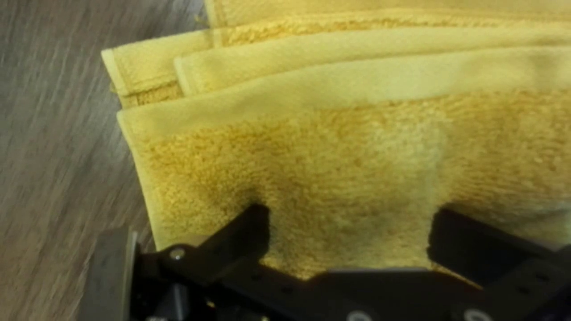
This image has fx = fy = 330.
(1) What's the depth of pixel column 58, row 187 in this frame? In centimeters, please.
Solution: 15.1
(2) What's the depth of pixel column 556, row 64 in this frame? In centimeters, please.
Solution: 11.5
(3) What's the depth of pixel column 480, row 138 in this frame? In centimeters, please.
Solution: 12.3
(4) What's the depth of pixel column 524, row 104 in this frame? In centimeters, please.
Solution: 11.9
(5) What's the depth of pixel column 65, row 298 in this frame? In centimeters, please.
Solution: 17.3
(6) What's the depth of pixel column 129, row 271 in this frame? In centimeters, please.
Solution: 9.1
